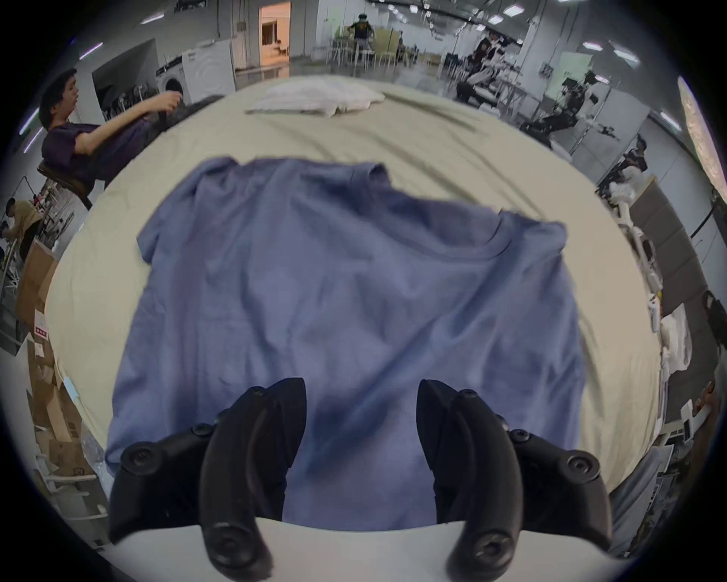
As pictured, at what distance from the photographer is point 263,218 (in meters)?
0.181

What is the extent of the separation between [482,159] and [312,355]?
0.381 m

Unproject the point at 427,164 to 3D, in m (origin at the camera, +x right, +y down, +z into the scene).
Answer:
(0.082, -0.164, 0.239)

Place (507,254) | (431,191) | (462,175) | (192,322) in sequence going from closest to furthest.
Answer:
(192,322), (507,254), (431,191), (462,175)

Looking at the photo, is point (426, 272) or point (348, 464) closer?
point (348, 464)

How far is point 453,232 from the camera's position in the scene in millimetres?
180

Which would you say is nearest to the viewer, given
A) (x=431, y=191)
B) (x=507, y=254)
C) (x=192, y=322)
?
(x=192, y=322)

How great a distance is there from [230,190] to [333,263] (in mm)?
154

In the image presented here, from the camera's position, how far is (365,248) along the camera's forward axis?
0.172 metres

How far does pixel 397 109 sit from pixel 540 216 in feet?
1.146

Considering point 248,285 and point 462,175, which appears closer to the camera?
point 248,285

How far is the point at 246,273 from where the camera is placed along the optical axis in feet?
0.527

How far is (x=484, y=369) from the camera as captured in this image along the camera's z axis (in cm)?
15.1

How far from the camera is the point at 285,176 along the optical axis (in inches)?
7.87

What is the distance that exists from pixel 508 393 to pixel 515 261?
123 mm

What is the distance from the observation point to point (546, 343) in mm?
148

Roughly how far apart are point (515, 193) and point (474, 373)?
276 millimetres

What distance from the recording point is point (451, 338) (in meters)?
0.155

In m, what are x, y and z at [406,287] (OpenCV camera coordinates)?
(0.033, -0.004, 0.164)

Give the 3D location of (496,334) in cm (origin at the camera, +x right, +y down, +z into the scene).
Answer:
(11.5, 3.7, 16.1)

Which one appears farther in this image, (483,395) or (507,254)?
(507,254)

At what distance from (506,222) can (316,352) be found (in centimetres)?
23.6

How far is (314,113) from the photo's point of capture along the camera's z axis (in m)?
0.292
